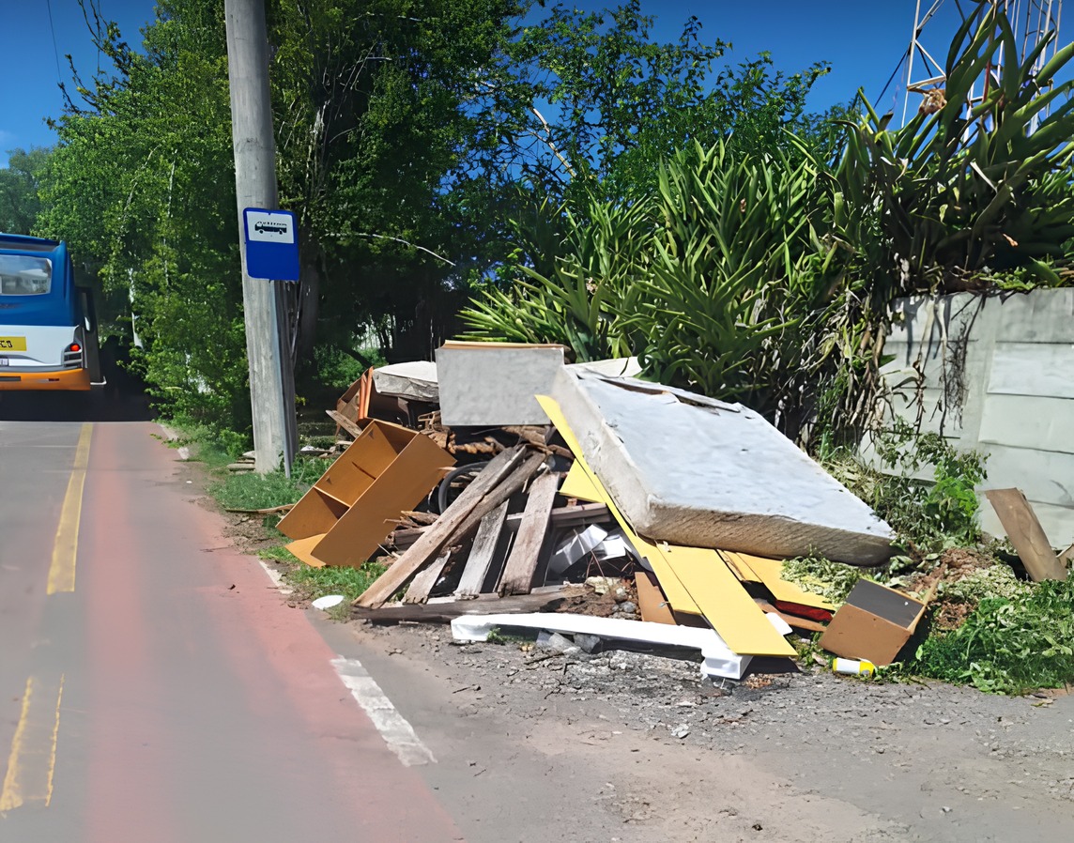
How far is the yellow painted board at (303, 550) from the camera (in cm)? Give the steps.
Opposite edges: (286, 544), (325, 564)
Actual size ≈ 32.9 cm
Apparent size = √((325 − 286)² + (564 − 544)²) = 44 px
Focal length ≈ 880 px
Distance = focal length × actual size / apparent size = 880 × 32.9 / 44 = 658.0 cm
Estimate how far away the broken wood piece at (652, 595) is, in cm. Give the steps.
Opposite edges: (645, 572), (658, 623)
Actual size ≈ 30.8 cm
Apparent size = √((658 − 645)² + (623 − 572)²) = 53 px
Distance = focal length × actual size / apparent size = 880 × 30.8 / 53 = 511.4 cm
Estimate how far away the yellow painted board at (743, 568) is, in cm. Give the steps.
Opposite edges: (718, 551), (762, 581)
Actual size ≈ 31.5 cm
Apparent size = √((762 − 718)² + (581 − 551)²) = 53 px
Distance = focal length × actual size / apparent size = 880 × 31.5 / 53 = 523.0 cm
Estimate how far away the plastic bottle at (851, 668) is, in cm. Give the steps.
Opposite edges: (831, 665), (875, 669)
Actual size ≈ 23.1 cm
Apparent size = √((875 − 831)² + (669 − 665)²) = 44 px
Distance = focal length × actual size / apparent size = 880 × 23.1 / 44 = 462.0 cm
